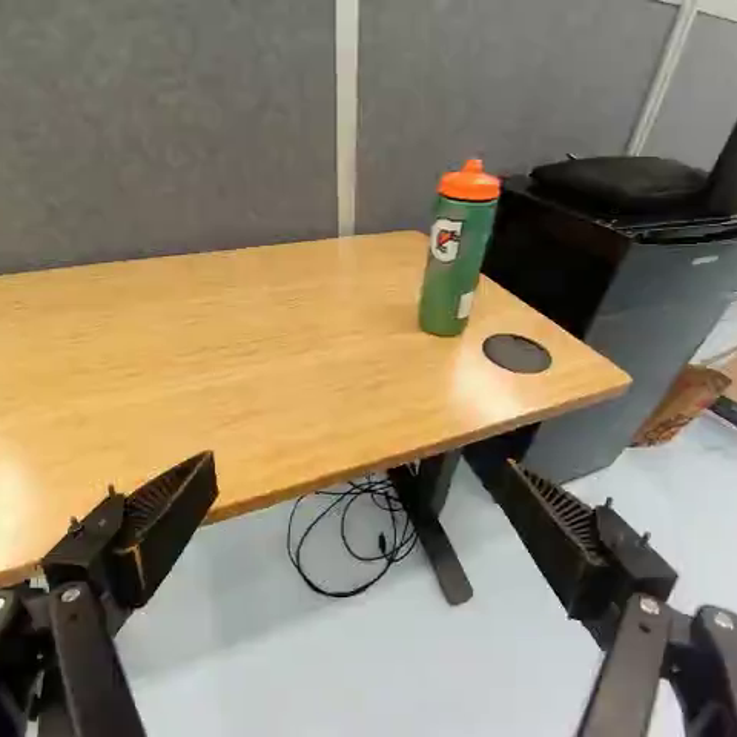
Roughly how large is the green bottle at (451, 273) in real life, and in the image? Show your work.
Real size ≈ 21.4 cm
Endpoints: (439, 335), (474, 160)
Size in the image = √((474 - 439)² + (335 - 160)²) = 178 px
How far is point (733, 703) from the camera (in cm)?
7.8
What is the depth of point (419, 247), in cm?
80.0
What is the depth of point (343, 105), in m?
0.69
